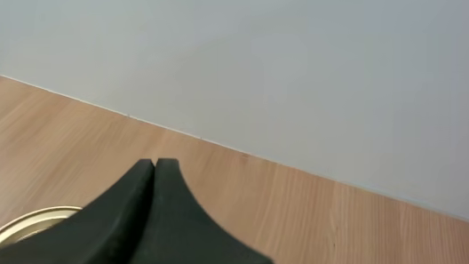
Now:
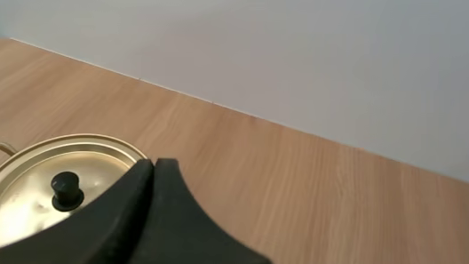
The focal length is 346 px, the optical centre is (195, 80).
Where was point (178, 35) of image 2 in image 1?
[160, 75]
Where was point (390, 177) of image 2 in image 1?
[388, 219]
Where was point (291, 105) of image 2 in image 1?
[282, 143]
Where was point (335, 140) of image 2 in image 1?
[330, 177]
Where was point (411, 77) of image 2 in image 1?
[405, 121]
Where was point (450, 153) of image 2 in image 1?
[453, 194]
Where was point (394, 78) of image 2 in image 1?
[387, 122]
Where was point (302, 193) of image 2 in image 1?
[292, 245]
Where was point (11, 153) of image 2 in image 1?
out of view
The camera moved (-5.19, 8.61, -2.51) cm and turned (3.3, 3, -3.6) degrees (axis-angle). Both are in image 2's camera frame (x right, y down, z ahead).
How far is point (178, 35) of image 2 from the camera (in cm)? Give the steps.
Match in image 1: (160, 75)
Lens distortion: small
Corrected for the turn = (160, 75) rotated by (-3.3, -3, 3.6) degrees = (141, 92)
Disparity in y = 92 - 35 = 57 px
Pixels from centre = 92 - 80 = 12 px
Depth = (focal length * move down - pixels from centre * move ahead) / disparity = (346 * 8.61 - 12 * (-2.51)) / 57 = (2979.06 - (-30.12)) / 57 = 3009.18 / 57 = 52.8 cm
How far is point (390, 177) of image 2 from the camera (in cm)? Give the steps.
Match in image 1: (388, 219)
Lens distortion: small
Corrected for the turn = (388, 219) rotated by (-3.3, -3, 3.6) degrees = (360, 250)
Disparity in y = 250 - 177 = 73 px
Pixels from centre = 250 - 80 = 170 px
Depth = (focal length * move down - pixels from centre * move ahead) / disparity = (346 * 8.61 - 170 * (-2.51)) / 73 = (2979.06 - (-426.7)) / 73 = 3405.76 / 73 = 46.7 cm
